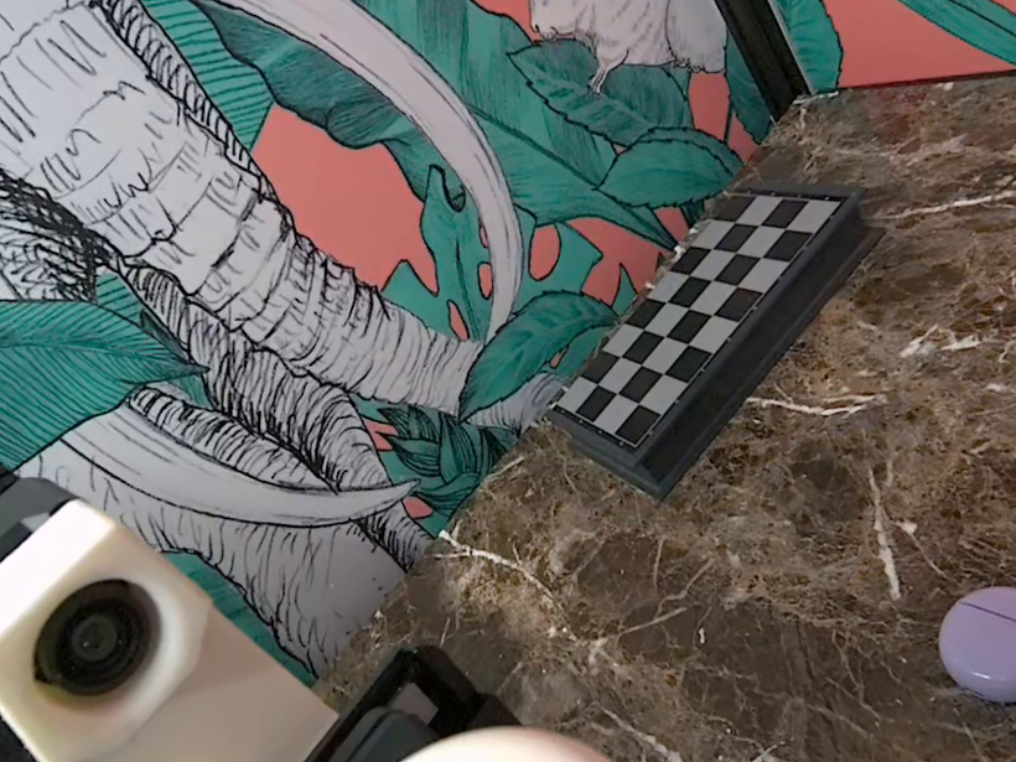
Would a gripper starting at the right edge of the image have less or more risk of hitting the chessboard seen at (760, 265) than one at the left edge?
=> more
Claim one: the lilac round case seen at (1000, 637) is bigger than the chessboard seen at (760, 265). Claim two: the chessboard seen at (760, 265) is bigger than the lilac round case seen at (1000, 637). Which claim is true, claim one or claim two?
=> claim two
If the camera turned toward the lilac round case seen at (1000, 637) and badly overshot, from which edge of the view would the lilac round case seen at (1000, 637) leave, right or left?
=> left
